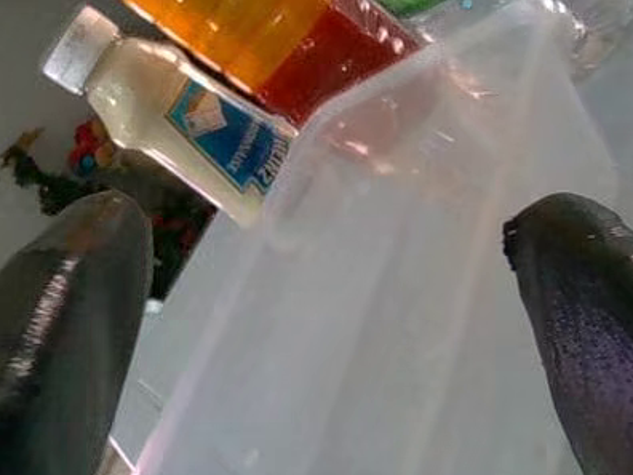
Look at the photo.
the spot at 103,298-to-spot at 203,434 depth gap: 16 centimetres
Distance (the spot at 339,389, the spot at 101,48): 21 centimetres
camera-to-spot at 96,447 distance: 8 centimetres
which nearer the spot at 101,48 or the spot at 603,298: the spot at 603,298
